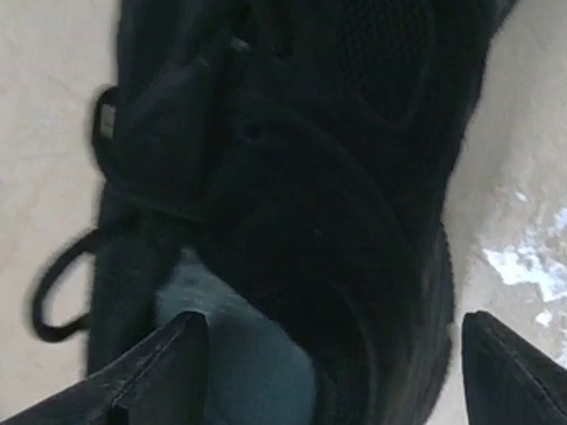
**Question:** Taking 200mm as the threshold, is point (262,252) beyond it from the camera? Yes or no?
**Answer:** no

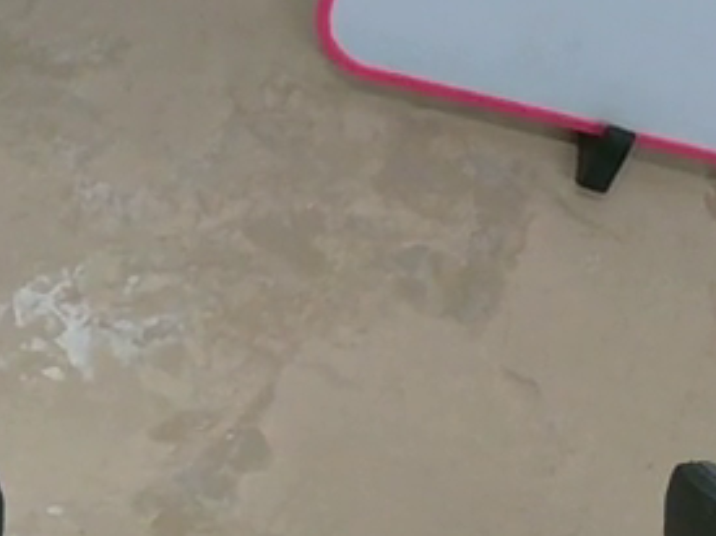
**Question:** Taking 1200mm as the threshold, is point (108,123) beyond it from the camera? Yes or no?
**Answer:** no

